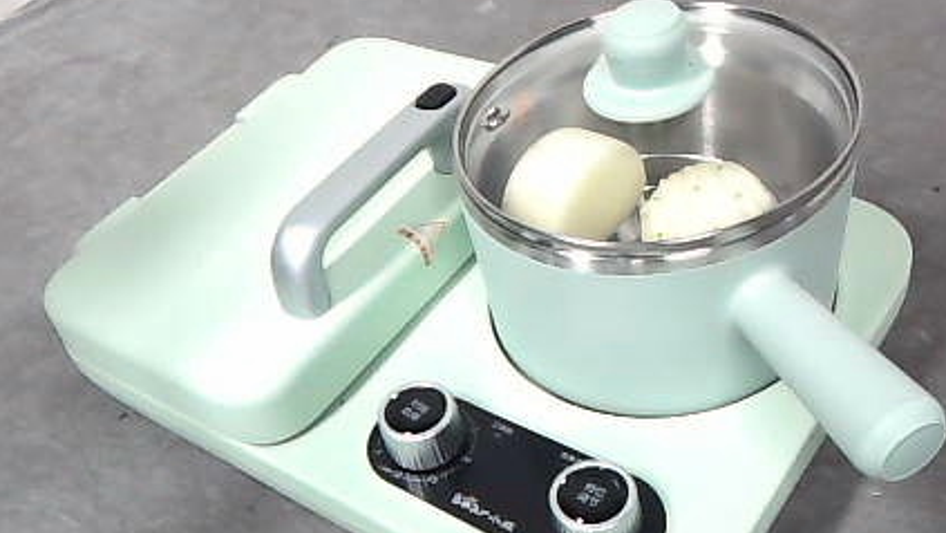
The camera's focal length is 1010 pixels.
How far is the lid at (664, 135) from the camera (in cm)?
38.4
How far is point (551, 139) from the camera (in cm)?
42.5
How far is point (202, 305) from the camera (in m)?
0.457
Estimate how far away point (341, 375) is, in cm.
44.3
